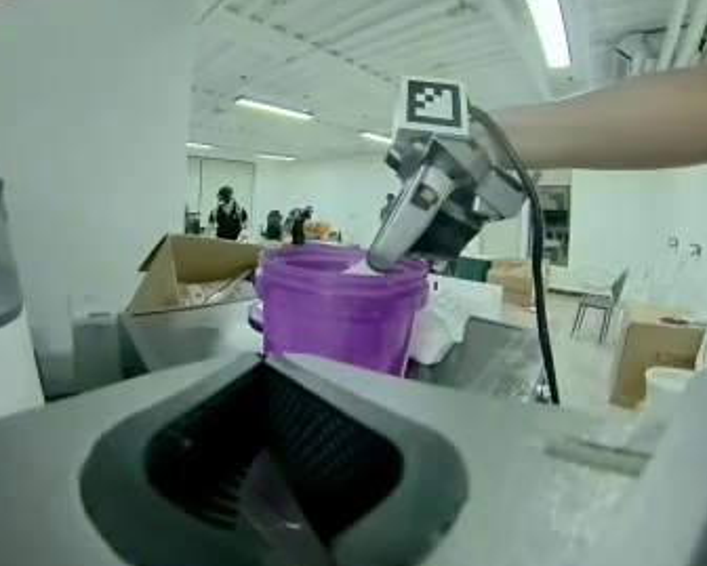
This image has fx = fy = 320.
The tub at x=339, y=310 has a depth from the camera of 25.5 centimeters.
Looking through the camera, the spot at pixel x=137, y=19 is about 86.3 centimeters away.
In camera coordinates, the spot at pixel x=97, y=251 has a depth of 107.3 centimeters.
The extra depth of the spot at pixel x=274, y=190 over the spot at pixel x=173, y=215 is 342.8 centimeters.
Looking through the camera, the spot at pixel x=409, y=127 is about 27.2 centimeters away.
